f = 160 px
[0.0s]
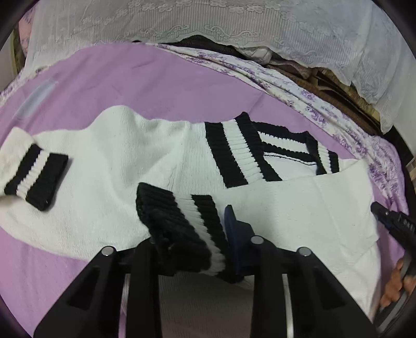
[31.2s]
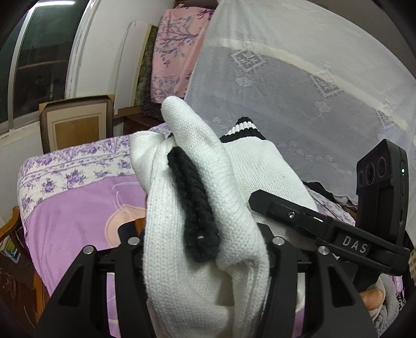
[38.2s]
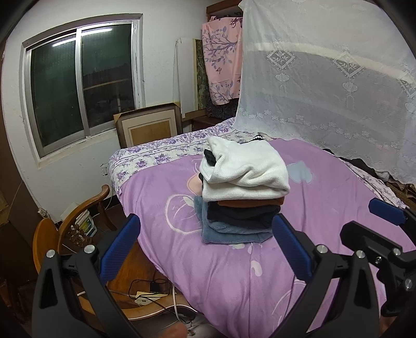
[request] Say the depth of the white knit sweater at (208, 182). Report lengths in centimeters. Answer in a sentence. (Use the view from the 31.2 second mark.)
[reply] From the lens, the white knit sweater at (208, 182) is about 9 cm away.
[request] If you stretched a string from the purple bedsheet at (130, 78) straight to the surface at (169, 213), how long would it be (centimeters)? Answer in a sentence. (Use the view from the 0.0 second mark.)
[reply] The estimated distance from the surface at (169, 213) to the purple bedsheet at (130, 78) is 26 cm.
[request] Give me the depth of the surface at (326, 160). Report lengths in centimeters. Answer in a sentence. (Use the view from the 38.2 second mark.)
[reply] The camera sees the surface at (326, 160) at a depth of 67 cm.
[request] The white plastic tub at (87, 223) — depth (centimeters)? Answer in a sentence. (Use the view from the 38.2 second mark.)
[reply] Judging by eye, the white plastic tub at (87, 223) is 112 cm from the camera.
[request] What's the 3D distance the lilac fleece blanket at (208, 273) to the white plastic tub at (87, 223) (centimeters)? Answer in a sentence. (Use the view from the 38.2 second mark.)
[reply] The distance from the lilac fleece blanket at (208, 273) to the white plastic tub at (87, 223) is 140 cm.
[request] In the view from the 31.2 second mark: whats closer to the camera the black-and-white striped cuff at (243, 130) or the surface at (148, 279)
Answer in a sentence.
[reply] For the black-and-white striped cuff at (243, 130) versus the surface at (148, 279), closer to the camera is the surface at (148, 279).
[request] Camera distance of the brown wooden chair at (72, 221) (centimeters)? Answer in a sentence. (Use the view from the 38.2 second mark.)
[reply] Judging by eye, the brown wooden chair at (72, 221) is 49 cm from the camera.
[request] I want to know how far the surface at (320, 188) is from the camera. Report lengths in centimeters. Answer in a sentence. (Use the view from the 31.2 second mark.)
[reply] The camera sees the surface at (320, 188) at a depth of 75 cm.
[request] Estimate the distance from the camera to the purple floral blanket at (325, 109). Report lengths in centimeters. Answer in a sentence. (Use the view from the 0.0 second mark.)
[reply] The purple floral blanket at (325, 109) is at a depth of 29 cm.
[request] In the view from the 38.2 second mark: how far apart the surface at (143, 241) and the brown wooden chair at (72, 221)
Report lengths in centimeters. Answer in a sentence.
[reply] Between the surface at (143, 241) and the brown wooden chair at (72, 221), the distance is 41 cm.
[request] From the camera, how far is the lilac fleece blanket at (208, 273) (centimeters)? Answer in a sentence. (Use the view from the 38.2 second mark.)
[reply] The lilac fleece blanket at (208, 273) has a depth from the camera of 30 cm.
